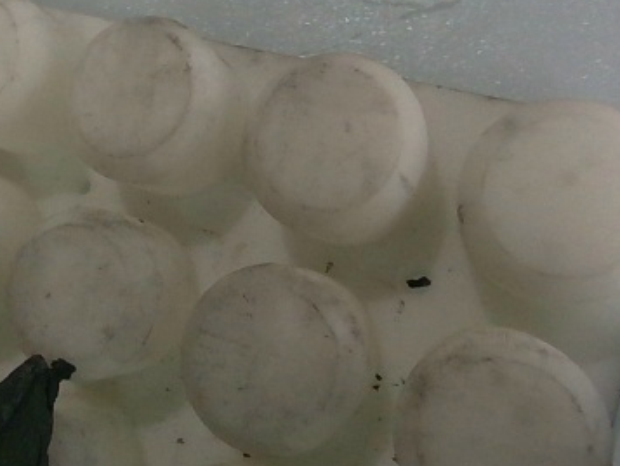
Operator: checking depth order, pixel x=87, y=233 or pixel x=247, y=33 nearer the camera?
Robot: pixel x=87, y=233
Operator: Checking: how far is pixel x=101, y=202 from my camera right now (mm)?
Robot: 116
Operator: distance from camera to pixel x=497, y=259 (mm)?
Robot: 94
